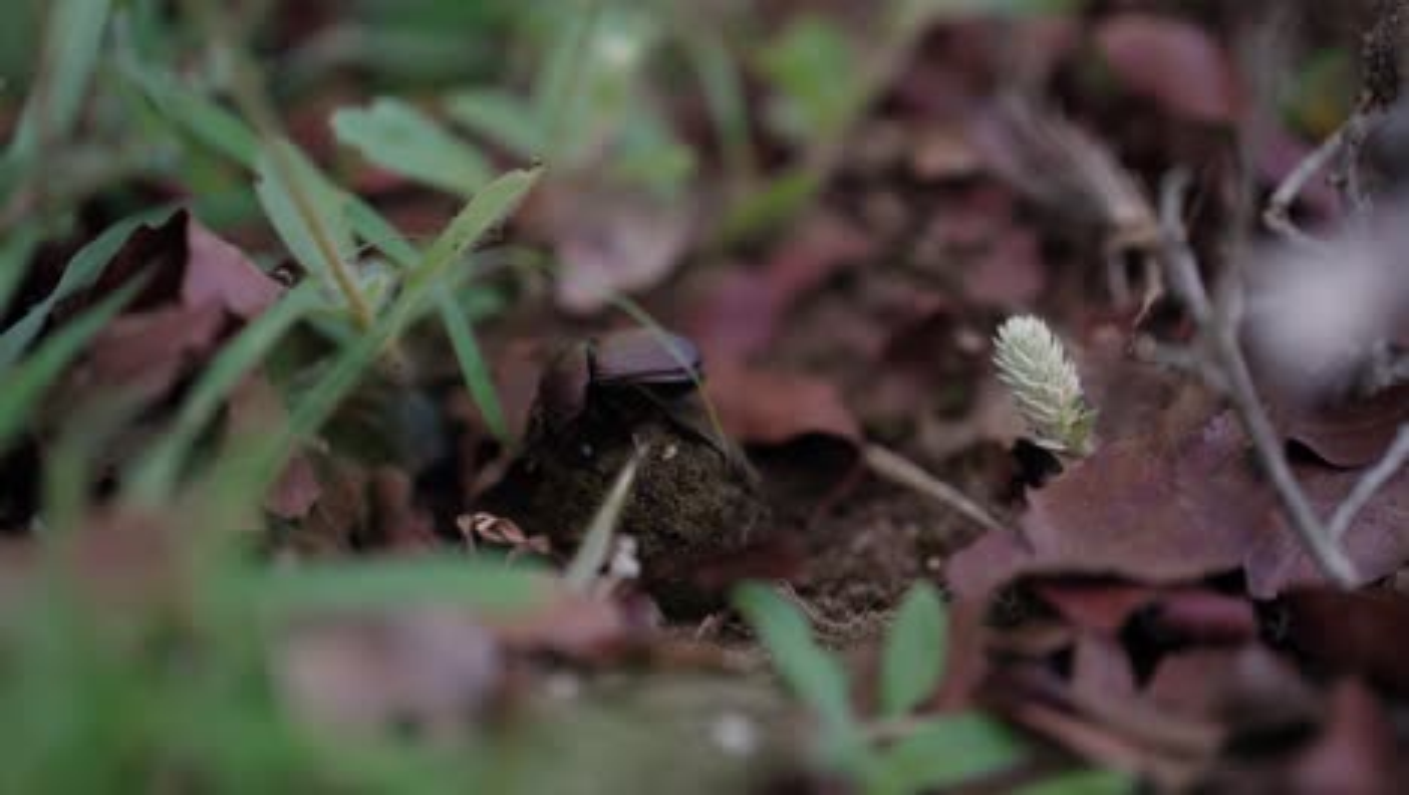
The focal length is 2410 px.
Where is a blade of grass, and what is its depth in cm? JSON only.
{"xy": [392, 317], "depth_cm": 31.9}
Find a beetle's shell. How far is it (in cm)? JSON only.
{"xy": [645, 359], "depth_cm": 33.9}
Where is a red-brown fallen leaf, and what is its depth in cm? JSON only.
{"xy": [392, 670], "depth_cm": 24.9}
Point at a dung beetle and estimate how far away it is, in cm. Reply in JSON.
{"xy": [618, 374], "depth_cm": 33.7}
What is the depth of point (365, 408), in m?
0.360
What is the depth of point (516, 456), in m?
0.348
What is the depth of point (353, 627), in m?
0.251
